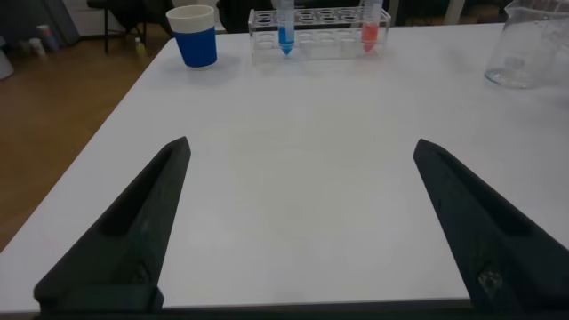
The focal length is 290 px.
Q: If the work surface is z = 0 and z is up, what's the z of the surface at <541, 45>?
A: Around 0.066 meters
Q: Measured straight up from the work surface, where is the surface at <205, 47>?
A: Around 0.039 meters
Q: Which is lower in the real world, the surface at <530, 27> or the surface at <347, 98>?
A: The surface at <347, 98>
